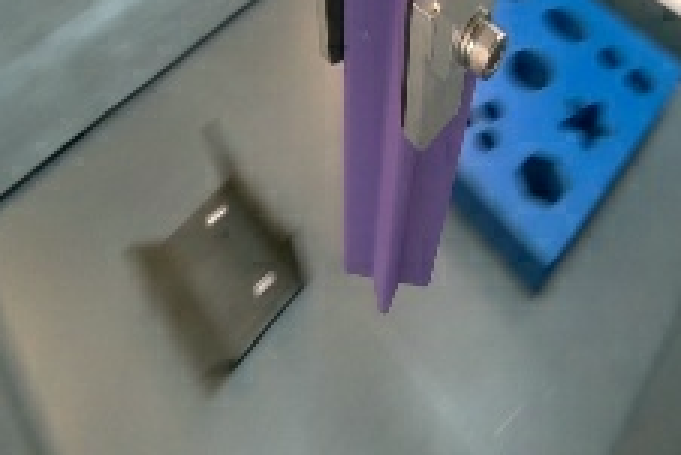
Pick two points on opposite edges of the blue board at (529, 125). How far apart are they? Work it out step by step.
True span ≈ 23.7 cm
Edges: (468, 214), (611, 9)
Span in pixels = √((611 − 468)² + (214 − 9)²) = 250 px
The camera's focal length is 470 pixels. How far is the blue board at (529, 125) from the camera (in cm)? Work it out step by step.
Distance = focal length × true span / span in pixels = 470 × 23.7 / 250 = 44.6 cm
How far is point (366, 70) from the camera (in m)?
0.15
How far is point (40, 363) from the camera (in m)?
0.41
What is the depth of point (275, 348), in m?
0.41
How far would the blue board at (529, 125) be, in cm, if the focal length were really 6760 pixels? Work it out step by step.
Distance = focal length × true span / span in pixels = 6760 × 23.7 / 250 = 640.8 cm
